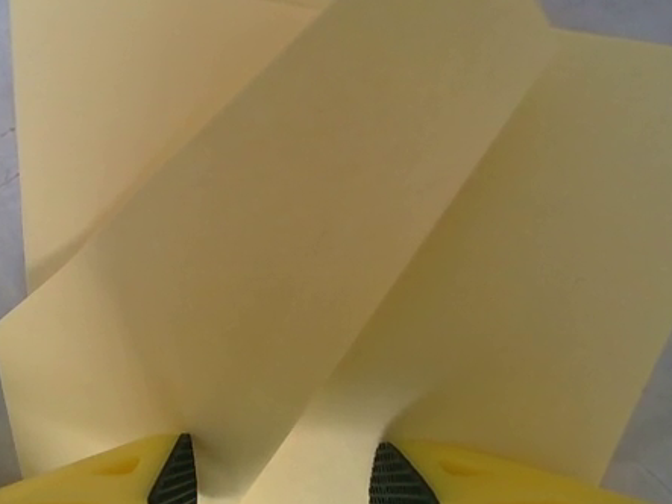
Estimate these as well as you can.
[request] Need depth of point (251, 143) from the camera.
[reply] about 7.9 cm
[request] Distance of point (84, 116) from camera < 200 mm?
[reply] yep
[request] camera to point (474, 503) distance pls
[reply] about 6.9 cm
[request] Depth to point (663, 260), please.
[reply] about 6.9 cm
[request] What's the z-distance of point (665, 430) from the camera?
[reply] about 7.7 cm
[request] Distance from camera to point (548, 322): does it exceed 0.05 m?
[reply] yep
